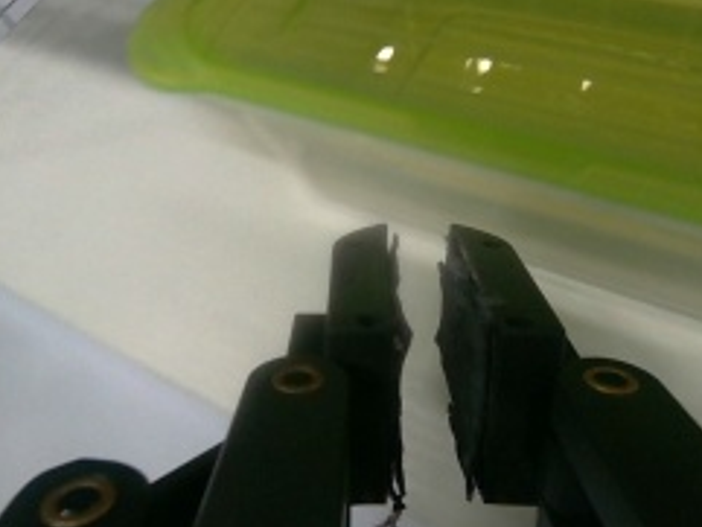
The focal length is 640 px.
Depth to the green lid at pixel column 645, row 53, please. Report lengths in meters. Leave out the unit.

0.163

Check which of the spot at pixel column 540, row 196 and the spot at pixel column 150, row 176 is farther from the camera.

spot at pixel column 150, row 176

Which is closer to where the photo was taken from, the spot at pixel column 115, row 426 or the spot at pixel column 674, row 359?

spot at pixel column 674, row 359

